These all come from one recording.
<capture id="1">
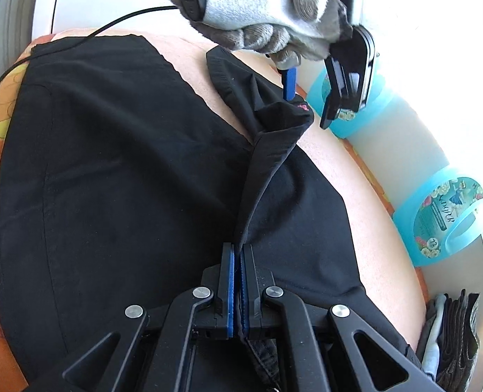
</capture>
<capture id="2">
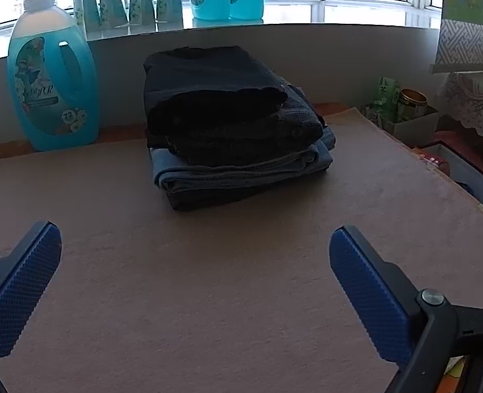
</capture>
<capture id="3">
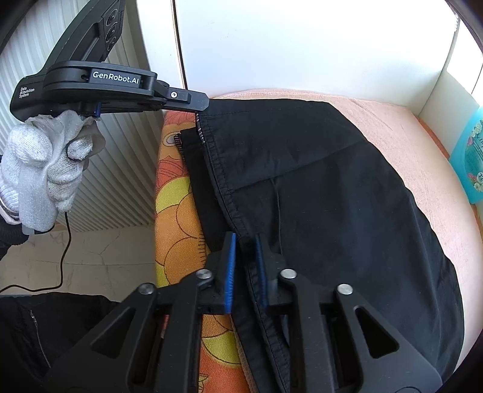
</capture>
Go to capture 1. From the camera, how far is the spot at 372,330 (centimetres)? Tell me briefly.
5.1 centimeters from the camera.
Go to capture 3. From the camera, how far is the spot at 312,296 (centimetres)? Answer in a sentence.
I'd say 6.2 centimeters.
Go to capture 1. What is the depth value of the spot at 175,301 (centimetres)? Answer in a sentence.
It's roughly 6.9 centimeters from the lens.
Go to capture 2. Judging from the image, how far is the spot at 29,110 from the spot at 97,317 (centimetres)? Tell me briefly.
About 38.9 centimeters.
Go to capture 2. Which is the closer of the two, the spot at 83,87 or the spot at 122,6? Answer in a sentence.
The spot at 83,87 is in front.
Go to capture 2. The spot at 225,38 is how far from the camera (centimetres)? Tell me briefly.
55.1 centimeters.
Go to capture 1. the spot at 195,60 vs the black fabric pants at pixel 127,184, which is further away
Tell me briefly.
Looks like the spot at 195,60.
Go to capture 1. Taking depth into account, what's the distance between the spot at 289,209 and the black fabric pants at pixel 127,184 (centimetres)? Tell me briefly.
approx 13.8 centimeters
